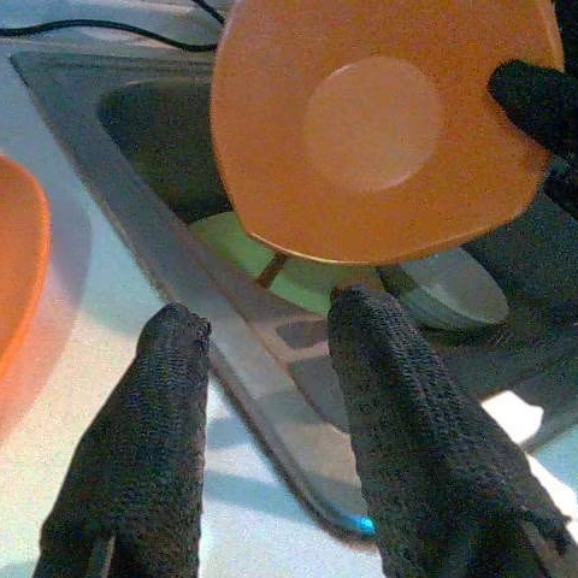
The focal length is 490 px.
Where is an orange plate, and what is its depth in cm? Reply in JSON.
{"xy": [366, 147], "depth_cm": 26.1}
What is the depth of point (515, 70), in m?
0.212
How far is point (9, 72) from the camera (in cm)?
35.0
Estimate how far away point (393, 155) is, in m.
0.258
